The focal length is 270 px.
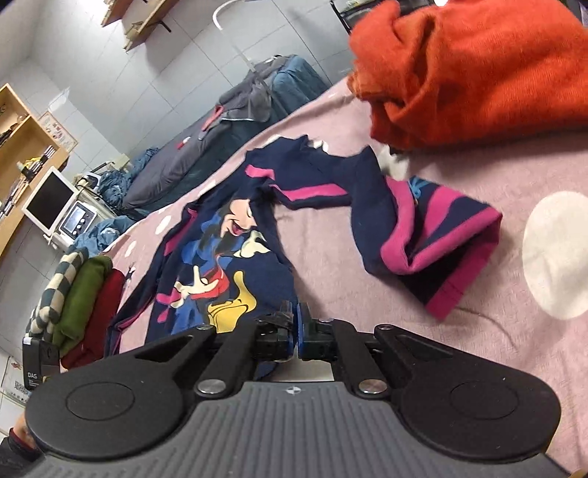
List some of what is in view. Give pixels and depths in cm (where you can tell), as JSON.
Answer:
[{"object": "crumpled orange garment", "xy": [478, 66], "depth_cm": 11.1}, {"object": "monitor", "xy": [48, 202]}]

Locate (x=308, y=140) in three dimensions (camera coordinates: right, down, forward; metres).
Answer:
(0.021, -0.173, 0.443)

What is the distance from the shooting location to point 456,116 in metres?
0.14

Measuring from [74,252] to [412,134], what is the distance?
2.482ft

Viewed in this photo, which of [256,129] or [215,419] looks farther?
[256,129]

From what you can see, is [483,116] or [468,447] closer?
[468,447]

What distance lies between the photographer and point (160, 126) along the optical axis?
200.8 centimetres

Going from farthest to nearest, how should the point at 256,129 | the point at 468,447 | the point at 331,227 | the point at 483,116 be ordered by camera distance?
1. the point at 256,129
2. the point at 331,227
3. the point at 483,116
4. the point at 468,447

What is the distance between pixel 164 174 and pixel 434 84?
1467 millimetres

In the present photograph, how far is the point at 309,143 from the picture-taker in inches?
17.34

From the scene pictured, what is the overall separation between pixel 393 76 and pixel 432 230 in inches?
3.89

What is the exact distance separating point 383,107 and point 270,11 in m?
1.45

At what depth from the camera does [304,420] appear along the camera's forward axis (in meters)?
0.05

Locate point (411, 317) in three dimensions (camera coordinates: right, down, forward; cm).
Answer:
(7.7, 5.0, 16.7)

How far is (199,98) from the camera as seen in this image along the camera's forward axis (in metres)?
1.71

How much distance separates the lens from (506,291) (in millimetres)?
117

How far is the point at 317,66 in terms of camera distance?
4.242 ft

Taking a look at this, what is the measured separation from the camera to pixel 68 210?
1220 millimetres
